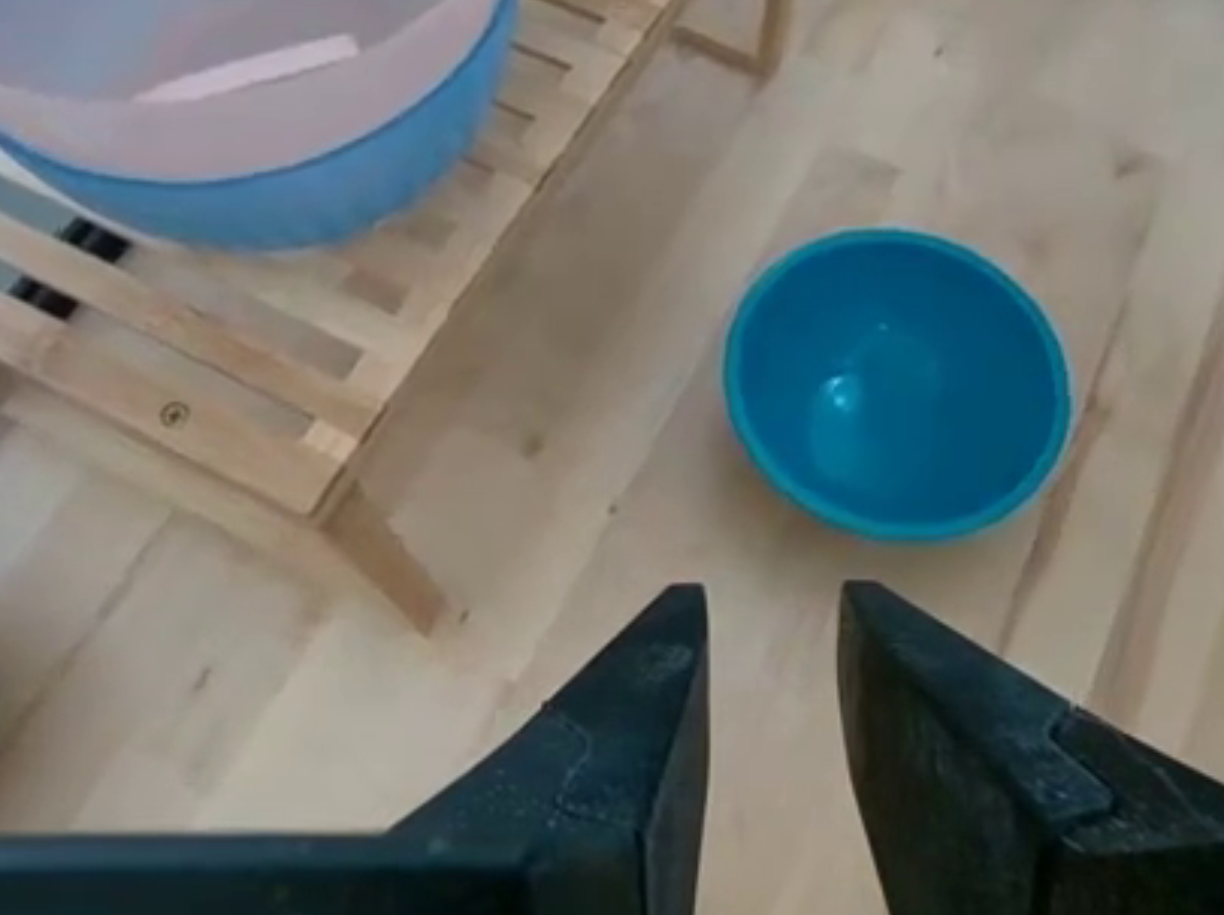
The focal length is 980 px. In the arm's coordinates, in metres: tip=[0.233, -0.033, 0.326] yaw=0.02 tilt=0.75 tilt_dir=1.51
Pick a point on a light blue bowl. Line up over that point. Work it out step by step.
Light blue bowl: at (893, 354)
Where the gripper would land: (669, 818)
Offset right in the picture ≈ 0.111 m
Offset up in the picture ≈ 0.222 m
Picture right, in the arm's axes = (cos(yaw), sin(yaw)) = (cos(0.02), sin(0.02)) = (1.000, 0.020)
Picture up, in the arm's axes = (-sin(yaw), cos(yaw)) = (-0.020, 1.000)
Move = offset right × picture right + offset up × picture up = 0.111 × (1.000, 0.020) + 0.222 × (-0.020, 1.000) = (0.107, 0.224) m
Goal = tip + move = (0.233, -0.033) + (0.107, 0.224) = (0.340, 0.191) m
Distance to move = √(0.107² + 0.224²) = 0.248 m
Lined up before moving (within 0.02 m)? 0.248 ≥ 0.02, so no
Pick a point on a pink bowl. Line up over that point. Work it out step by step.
Pink bowl: at (55, 13)
Where the gripper would land: (669, 818)
Offset right in the picture ≈ -0.199 m
Offset up in the picture ≈ 0.221 m
Picture right, in the arm's axes = (cos(yaw), sin(yaw)) = (cos(0.02), sin(0.02)) = (1.000, 0.020)
Picture up, in the arm's axes = (-sin(yaw), cos(yaw)) = (-0.020, 1.000)
Move = offset right × picture right + offset up × picture up = -0.199 × (1.000, 0.020) + 0.221 × (-0.020, 1.000) = (-0.203, 0.217) m
Goal = tip + move = (0.233, -0.033) + (-0.203, 0.217) = (0.030, 0.184) m
Distance to move = √((-0.203)² + 0.217²) = 0.297 m
Lined up before moving (within 0.02 m)? 0.297 ≥ 0.02, so no
